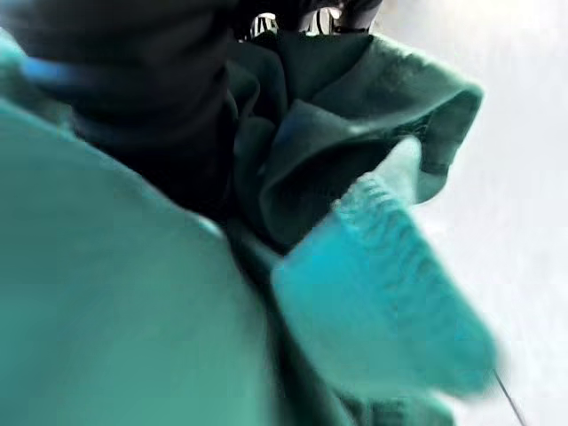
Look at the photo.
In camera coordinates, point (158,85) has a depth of 61 millimeters.
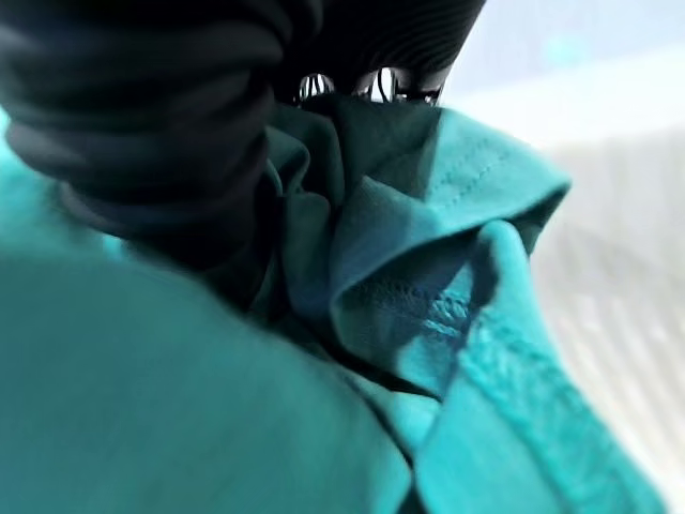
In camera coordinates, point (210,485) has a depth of 43 millimeters.
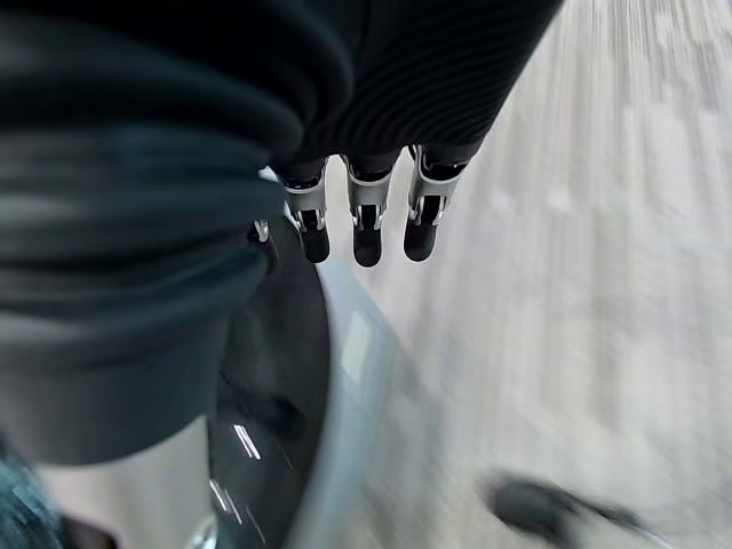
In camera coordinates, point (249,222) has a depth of 69 millimeters.
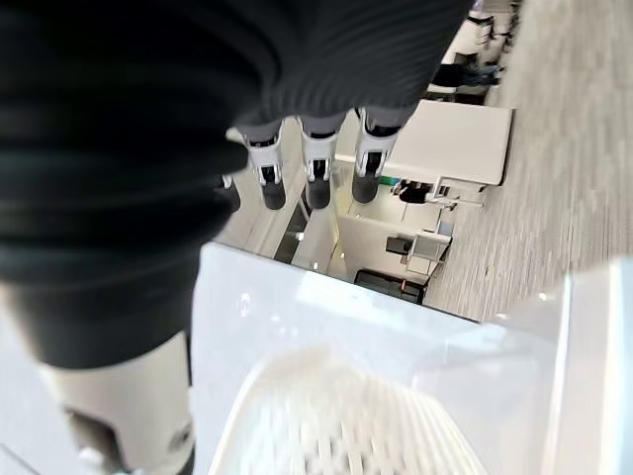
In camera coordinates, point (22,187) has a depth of 47 millimeters.
